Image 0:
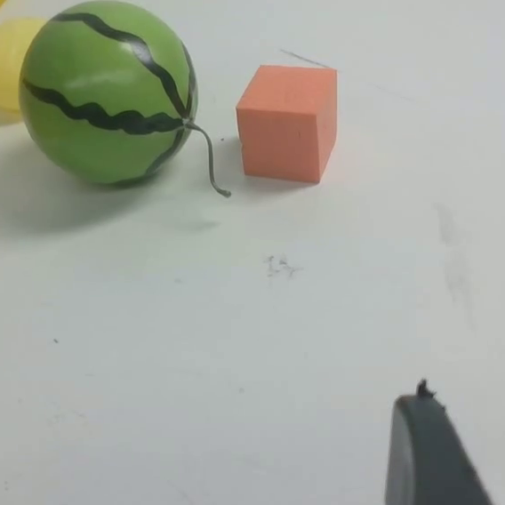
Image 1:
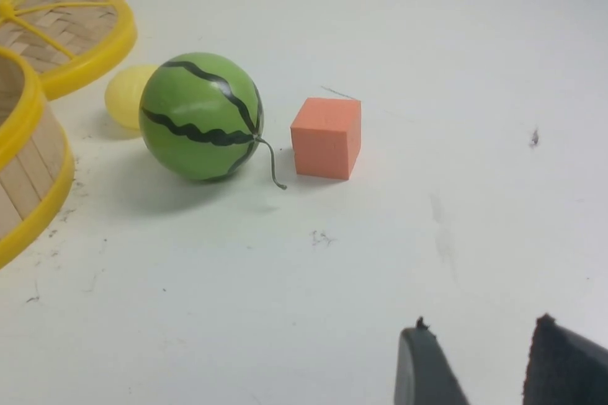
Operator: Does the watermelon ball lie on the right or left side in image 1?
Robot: left
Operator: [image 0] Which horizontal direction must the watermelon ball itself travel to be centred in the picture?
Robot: right
